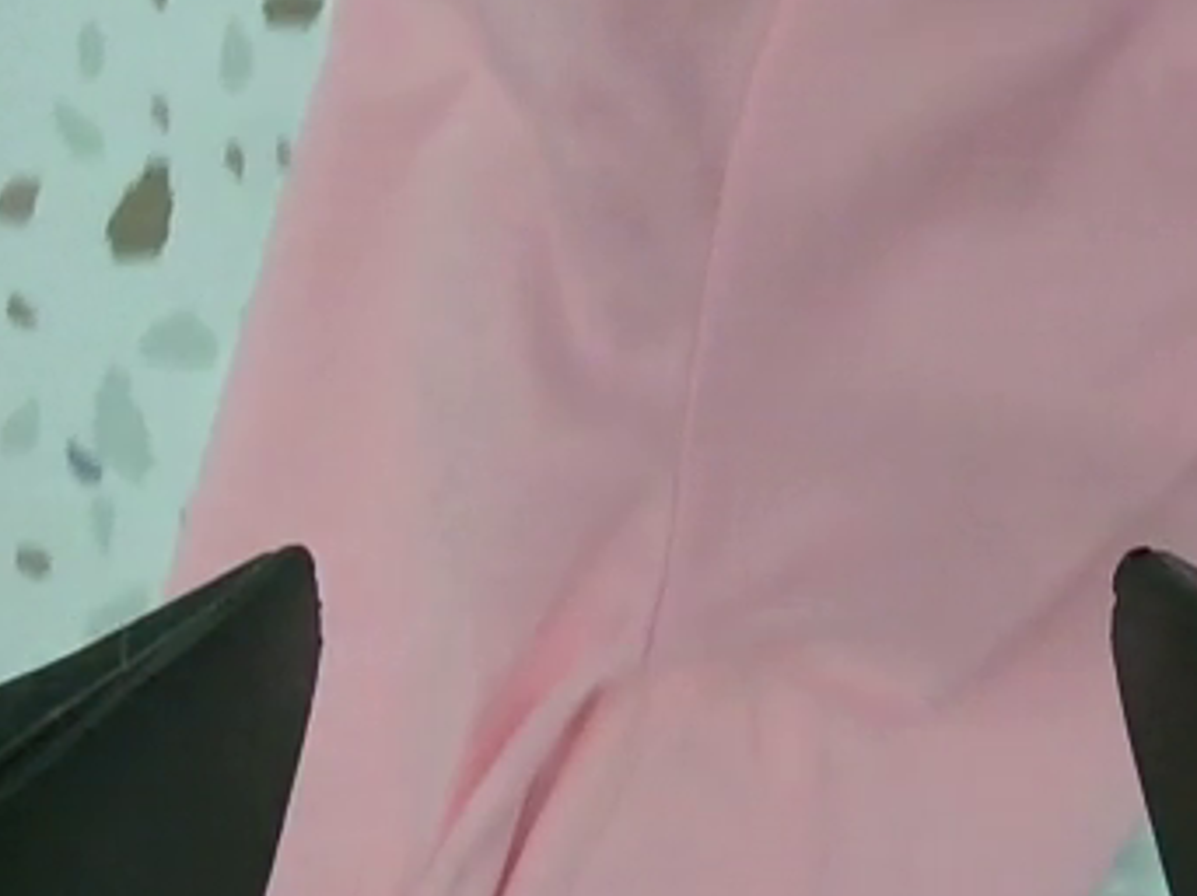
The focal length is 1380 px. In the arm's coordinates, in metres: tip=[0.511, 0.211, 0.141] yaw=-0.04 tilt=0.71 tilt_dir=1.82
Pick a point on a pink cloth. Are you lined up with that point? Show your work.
Pink cloth: at (943, 253)
Where the gripper would land if lowered vertically: (875, 377)
Gap right in the image: about 0.012 m
Gap up in the image: about 0.025 m
Image right, in the arm's axes = (cos(yaw), sin(yaw)) = (cos(-0.04), sin(-0.04)) = (0.999, -0.040)
Image up, in the arm's axes = (-sin(yaw), cos(yaw)) = (0.040, 0.999)
Move = gap right * image right + gap up * image up = 0.012 * (0.999, -0.040) + 0.025 * (0.040, 0.999) = (0.013, 0.024) m
Target = tip + move = (0.511, 0.211) + (0.013, 0.024) = (0.524, 0.235) m
Distance to move = sqrt(0.013^2 + 0.024^2) = 0.027 m
Lined up (within 0.02 m)? 0.027 >= 0.02, so no
